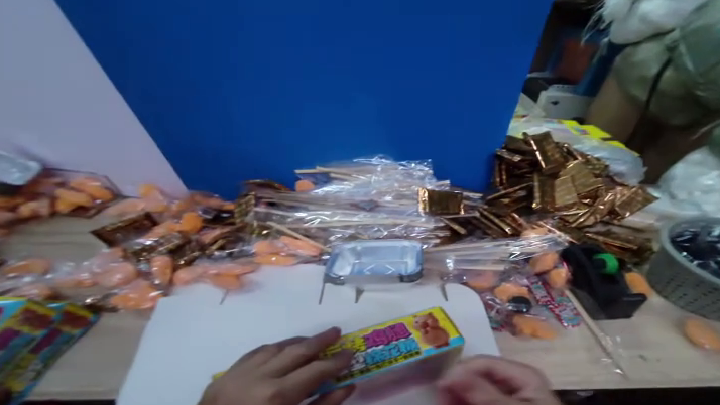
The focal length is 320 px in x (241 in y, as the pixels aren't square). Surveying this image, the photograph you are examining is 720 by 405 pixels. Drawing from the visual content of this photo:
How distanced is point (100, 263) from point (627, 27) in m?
1.615

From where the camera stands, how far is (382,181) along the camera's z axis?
581 millimetres

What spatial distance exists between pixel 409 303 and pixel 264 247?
0.262 metres

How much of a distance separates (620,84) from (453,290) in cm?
135.5

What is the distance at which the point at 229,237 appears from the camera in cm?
56.8

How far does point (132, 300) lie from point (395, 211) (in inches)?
16.27

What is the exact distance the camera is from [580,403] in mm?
753

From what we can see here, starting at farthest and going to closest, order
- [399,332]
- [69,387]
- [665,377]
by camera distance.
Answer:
[69,387] > [665,377] > [399,332]

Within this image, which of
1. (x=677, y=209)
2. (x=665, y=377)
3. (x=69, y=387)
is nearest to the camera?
(x=665, y=377)

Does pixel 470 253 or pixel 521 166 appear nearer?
pixel 470 253

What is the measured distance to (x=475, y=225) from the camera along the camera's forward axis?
21.04 inches

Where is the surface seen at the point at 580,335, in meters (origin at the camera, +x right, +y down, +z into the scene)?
(0.311, 0.247, 0.376)

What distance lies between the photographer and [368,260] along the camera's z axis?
47.4 cm

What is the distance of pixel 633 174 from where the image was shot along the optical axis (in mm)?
711

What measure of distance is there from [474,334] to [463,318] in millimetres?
31

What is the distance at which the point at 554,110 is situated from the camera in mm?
1576

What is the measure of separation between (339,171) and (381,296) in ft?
1.076

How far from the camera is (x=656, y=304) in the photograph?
0.415m

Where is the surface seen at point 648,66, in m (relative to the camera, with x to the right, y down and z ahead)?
(0.904, -0.562, 0.999)

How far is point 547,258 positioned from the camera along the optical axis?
45.4cm

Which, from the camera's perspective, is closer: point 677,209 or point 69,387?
point 69,387

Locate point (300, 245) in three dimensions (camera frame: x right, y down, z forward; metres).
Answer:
(-0.095, 0.093, 0.519)
